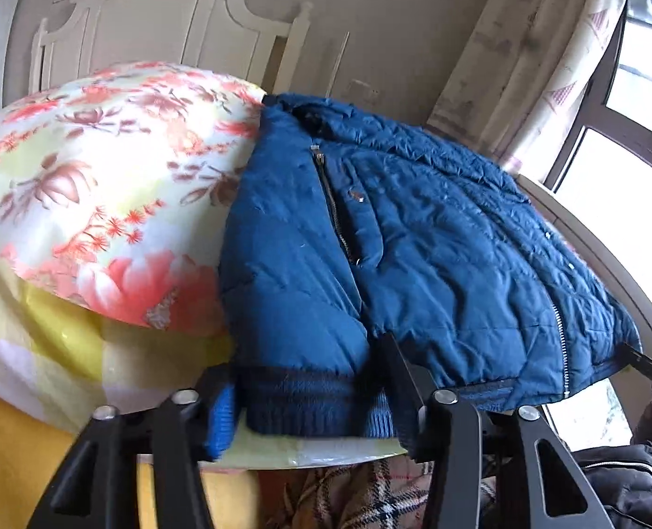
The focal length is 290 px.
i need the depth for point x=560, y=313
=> The distance from the camera to point x=560, y=313 comes out to 184 millimetres.
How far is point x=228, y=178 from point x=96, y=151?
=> Measured in 3D, the distance from point x=228, y=178 to point x=96, y=151 is 109 millimetres.
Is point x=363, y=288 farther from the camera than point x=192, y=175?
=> Nope
